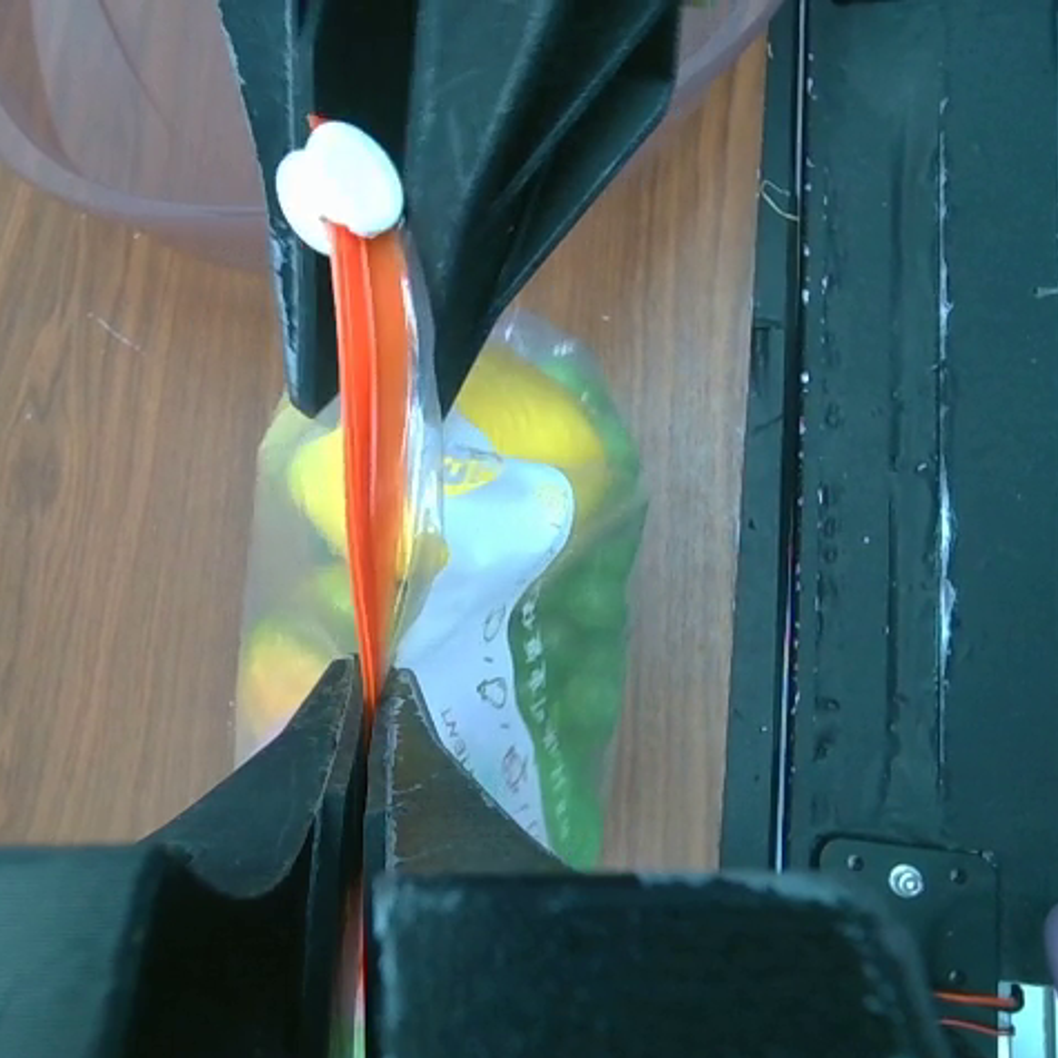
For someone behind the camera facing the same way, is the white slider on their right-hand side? no
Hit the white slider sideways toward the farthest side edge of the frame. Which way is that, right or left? right
